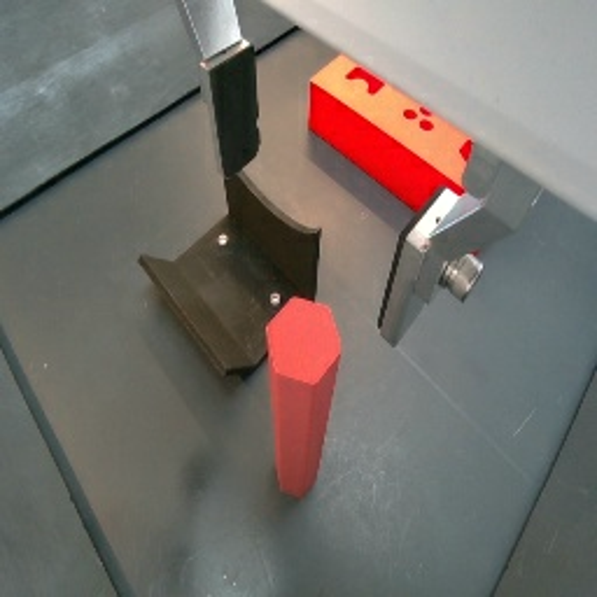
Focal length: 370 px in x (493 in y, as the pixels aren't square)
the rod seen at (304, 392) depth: 15.2 centimetres
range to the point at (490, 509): 26.6 centimetres
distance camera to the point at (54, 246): 37.2 centimetres
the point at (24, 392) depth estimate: 30.3 centimetres
